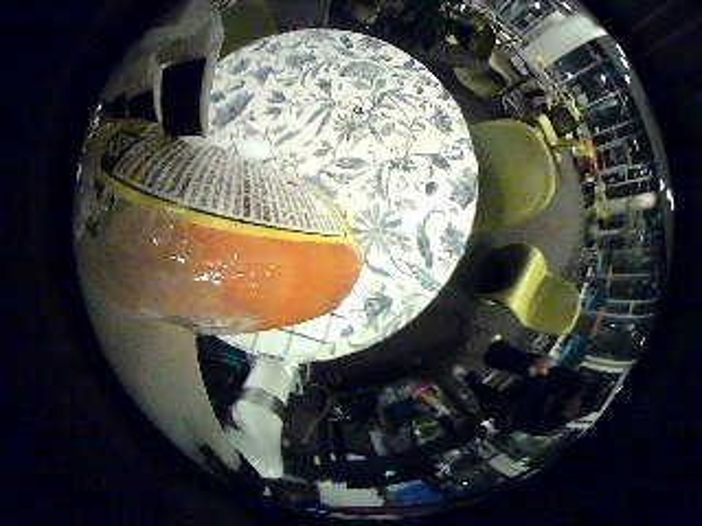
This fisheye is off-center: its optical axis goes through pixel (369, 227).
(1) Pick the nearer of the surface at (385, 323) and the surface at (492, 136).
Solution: The surface at (385, 323) is nearer the lens.
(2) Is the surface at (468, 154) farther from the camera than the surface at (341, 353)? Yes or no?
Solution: yes
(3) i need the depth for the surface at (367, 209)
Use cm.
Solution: Estimated at 31.8 cm.
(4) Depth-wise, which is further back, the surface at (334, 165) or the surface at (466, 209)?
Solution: the surface at (466, 209)
